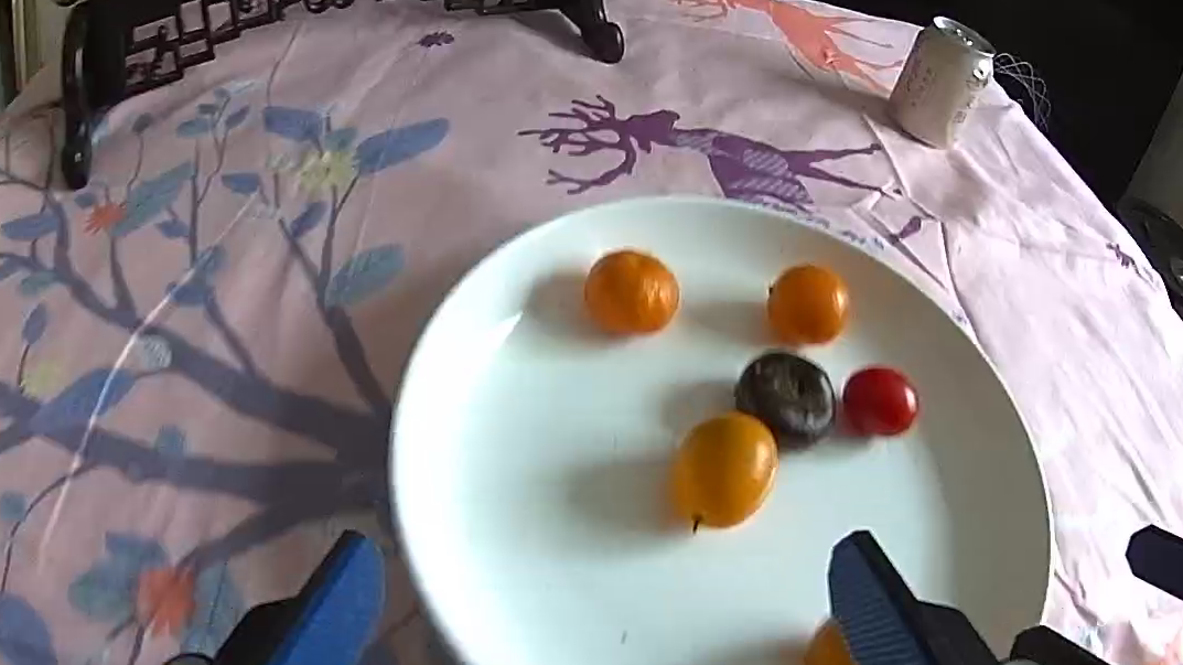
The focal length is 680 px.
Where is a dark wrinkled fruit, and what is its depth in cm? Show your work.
Location: (783, 389)
Opposite edges: (751, 363), (827, 432)
Size in pixels = √((827 - 751)² + (432 - 363)²) = 103 px
True size ≈ 4.0 cm
Depth = focal length × true size / size in pixels = 680 × 4.0 / 103 = 26.4 cm
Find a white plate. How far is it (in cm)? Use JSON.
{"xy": [643, 644], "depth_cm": 20.6}
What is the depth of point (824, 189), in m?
0.383
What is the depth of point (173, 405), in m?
0.236
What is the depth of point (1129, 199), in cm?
113.1
